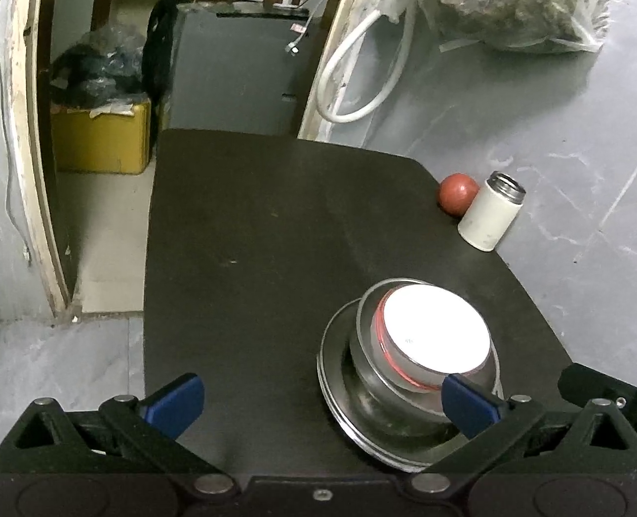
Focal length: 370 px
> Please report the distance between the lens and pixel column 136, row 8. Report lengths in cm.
137.5 cm
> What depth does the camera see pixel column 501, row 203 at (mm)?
477 mm
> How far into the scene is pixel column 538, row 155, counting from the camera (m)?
0.464 m
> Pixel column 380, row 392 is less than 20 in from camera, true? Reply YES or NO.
YES
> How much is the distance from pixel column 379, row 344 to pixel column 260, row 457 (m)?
0.115 m
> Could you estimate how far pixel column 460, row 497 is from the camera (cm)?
5.0 cm
